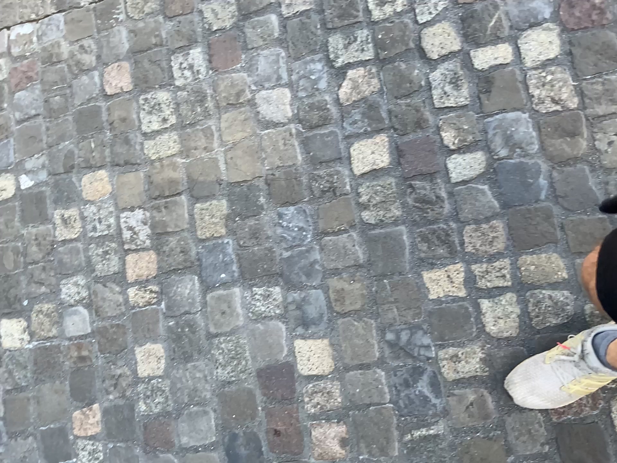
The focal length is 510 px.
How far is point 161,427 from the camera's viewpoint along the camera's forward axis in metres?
1.27

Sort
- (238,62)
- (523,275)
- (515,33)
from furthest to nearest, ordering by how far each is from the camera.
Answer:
1. (238,62)
2. (515,33)
3. (523,275)

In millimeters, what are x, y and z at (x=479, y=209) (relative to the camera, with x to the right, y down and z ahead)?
(385, -46, 1145)

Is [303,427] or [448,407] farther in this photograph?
[303,427]

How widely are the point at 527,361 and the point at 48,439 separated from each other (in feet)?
3.91

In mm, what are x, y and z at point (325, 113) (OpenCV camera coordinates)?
(45, -289, 1266)

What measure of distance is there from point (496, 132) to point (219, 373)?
865mm

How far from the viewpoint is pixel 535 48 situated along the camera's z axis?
3.82ft

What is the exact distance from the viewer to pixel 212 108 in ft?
4.43

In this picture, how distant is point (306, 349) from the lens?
1201mm

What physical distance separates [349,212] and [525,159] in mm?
409

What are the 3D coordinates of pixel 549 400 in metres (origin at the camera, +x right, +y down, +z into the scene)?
(0.49, 0.34, 1.03)

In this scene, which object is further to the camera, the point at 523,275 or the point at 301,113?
the point at 301,113

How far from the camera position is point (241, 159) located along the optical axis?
1307 mm

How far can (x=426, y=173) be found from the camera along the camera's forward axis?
3.90 ft

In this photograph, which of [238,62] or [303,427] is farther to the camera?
[238,62]

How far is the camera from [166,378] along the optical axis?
1279mm

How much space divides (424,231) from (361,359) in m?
0.32

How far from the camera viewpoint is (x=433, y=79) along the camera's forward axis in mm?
1211

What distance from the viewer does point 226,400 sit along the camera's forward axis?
1.24m

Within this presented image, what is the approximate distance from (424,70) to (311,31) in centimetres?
31

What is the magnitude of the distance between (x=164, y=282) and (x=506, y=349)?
831 millimetres

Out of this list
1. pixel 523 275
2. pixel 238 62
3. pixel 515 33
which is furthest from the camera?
pixel 238 62
